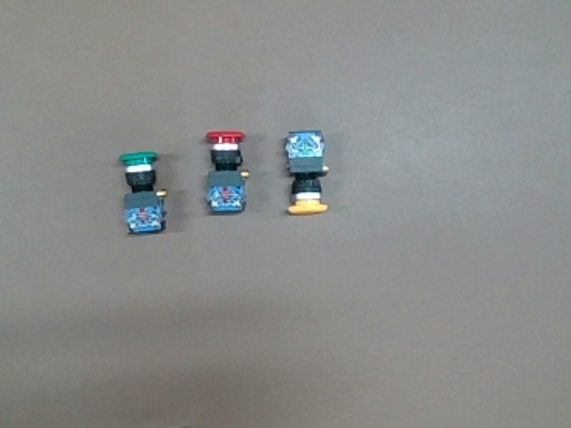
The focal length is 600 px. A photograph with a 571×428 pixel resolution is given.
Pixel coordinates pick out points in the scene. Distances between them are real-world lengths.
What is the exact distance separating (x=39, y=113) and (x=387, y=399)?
1.500ft

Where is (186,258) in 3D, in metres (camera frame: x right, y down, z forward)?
(-0.100, 0.046, 0.610)

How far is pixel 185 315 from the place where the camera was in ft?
2.002

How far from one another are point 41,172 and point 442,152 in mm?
405

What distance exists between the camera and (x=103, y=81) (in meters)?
0.609

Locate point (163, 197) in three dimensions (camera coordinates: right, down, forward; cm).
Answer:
(-12.3, -1.6, 60.8)

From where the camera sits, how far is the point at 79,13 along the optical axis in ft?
1.997

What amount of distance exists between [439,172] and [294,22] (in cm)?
20.7

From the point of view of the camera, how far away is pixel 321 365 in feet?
1.994

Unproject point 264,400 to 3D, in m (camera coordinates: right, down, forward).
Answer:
(-0.022, 0.194, 0.610)

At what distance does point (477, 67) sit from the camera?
1.971 ft

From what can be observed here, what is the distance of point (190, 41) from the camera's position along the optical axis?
60.6 centimetres

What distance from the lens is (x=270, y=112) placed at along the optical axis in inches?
23.85

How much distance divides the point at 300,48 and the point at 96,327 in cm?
35.0

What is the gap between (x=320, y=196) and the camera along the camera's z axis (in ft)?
1.898

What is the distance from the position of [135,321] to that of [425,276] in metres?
0.300

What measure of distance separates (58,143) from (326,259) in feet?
0.969

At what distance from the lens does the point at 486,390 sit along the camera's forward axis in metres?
0.604
